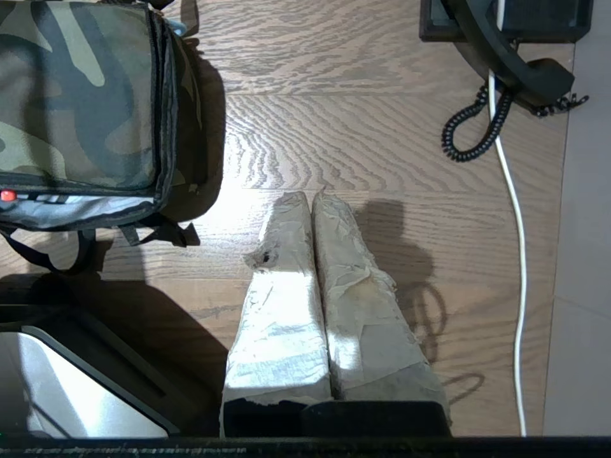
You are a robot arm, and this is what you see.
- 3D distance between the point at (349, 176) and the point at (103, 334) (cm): 37.8
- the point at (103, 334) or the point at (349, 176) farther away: point at (349, 176)
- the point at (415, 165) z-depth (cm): 60.0
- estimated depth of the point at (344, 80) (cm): 58.4
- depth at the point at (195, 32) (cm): 56.4
